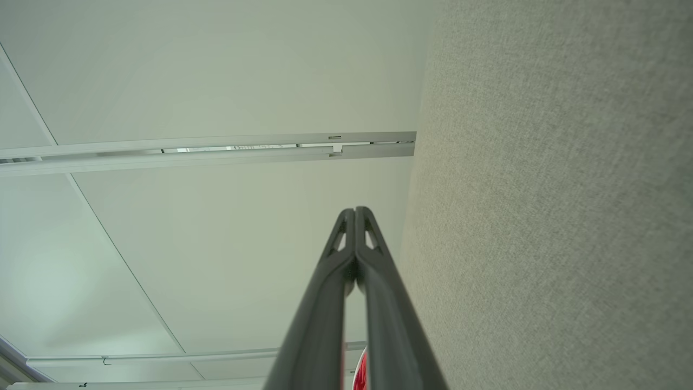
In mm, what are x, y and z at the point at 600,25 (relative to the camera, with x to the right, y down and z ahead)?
(118, -79, 117)

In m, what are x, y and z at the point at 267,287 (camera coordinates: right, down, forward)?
(-0.301, 0.357, 1.021)

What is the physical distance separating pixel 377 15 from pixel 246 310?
110.2 centimetres

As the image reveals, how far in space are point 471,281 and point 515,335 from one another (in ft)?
0.19

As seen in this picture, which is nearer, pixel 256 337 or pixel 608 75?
pixel 608 75

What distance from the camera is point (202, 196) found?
789mm

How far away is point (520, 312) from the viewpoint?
0.18 metres

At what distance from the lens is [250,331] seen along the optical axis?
1149 millimetres

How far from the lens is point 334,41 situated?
2.016ft

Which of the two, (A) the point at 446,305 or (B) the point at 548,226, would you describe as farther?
(A) the point at 446,305

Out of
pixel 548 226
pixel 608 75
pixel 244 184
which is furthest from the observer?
pixel 244 184

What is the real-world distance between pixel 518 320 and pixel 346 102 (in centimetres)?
61.6

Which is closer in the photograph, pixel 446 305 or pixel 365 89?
pixel 446 305

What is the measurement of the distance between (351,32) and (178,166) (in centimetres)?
57.2

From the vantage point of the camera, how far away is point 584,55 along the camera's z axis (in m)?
0.13

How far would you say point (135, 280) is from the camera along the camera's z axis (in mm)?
940

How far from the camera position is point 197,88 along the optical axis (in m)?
0.65

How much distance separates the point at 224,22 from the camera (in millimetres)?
581

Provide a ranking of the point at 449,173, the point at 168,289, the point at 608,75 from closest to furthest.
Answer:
the point at 608,75 < the point at 449,173 < the point at 168,289

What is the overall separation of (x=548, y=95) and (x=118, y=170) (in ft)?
3.07

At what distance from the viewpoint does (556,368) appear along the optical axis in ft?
0.49

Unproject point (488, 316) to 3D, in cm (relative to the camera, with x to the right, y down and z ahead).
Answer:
(11.5, 9.8, 21.3)

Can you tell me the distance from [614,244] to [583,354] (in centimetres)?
6.3
